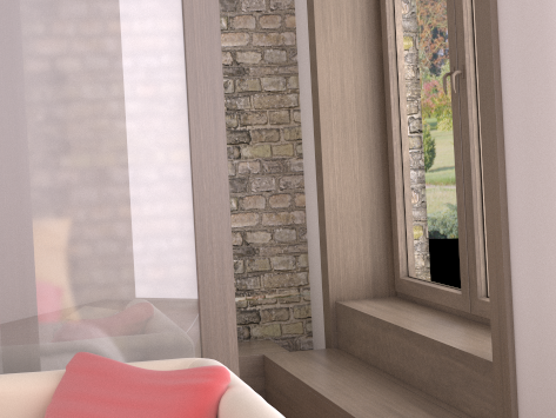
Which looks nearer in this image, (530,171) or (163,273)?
(163,273)

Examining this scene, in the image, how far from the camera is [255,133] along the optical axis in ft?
19.0

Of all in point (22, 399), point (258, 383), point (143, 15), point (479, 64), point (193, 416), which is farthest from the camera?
point (258, 383)

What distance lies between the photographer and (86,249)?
2771 millimetres

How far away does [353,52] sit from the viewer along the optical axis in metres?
5.47

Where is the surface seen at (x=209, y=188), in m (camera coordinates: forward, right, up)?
(2.84, -0.19, 0.05)

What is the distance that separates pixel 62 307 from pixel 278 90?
3247mm

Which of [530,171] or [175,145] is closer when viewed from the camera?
[175,145]

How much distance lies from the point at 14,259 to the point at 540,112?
171 cm

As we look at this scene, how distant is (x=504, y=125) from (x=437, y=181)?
1387 millimetres

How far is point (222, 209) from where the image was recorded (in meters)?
2.85

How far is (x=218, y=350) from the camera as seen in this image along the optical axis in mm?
2864

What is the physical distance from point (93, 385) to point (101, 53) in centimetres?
90

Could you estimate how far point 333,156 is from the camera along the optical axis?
17.9 feet

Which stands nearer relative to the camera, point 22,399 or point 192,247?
point 22,399

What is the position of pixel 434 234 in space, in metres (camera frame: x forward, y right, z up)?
(5.05, 0.74, -0.12)

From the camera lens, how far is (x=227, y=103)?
574 centimetres

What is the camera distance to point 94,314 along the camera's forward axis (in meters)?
2.78

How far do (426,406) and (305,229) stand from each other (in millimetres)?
1885

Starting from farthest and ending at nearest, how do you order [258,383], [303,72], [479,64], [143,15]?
1. [303,72]
2. [258,383]
3. [479,64]
4. [143,15]

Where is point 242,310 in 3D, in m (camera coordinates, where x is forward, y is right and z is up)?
(5.81, -0.20, -0.56)

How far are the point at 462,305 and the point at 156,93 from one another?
238 centimetres

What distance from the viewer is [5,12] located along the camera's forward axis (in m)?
2.69
